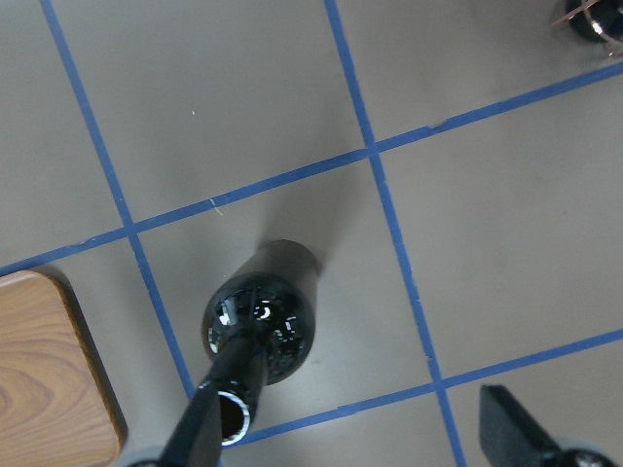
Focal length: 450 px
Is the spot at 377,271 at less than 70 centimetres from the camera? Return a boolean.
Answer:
True
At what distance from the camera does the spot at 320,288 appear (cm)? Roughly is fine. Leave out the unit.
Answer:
43
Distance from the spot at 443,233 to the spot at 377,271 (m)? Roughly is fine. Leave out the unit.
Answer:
0.07
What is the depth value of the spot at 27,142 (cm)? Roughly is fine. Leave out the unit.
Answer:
43
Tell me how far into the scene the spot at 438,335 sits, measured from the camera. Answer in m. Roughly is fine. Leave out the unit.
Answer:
0.44
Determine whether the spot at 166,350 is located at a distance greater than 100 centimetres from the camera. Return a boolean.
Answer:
False
